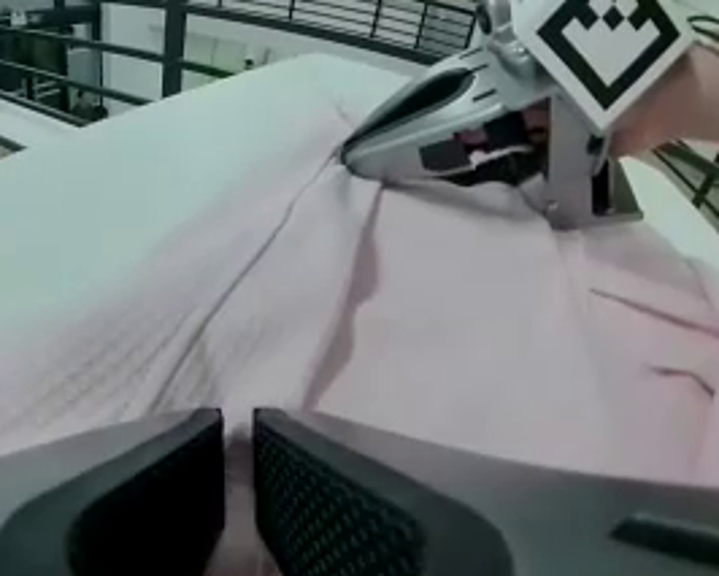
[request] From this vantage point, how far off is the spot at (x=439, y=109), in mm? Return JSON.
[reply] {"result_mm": 227}
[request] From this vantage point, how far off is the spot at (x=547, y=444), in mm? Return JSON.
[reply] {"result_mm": 143}
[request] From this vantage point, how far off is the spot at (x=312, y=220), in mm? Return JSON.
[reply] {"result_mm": 194}
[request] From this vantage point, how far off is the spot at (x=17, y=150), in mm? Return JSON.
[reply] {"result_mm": 1314}
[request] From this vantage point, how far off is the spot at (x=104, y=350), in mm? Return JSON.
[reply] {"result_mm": 106}
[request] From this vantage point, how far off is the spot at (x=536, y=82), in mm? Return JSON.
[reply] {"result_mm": 189}
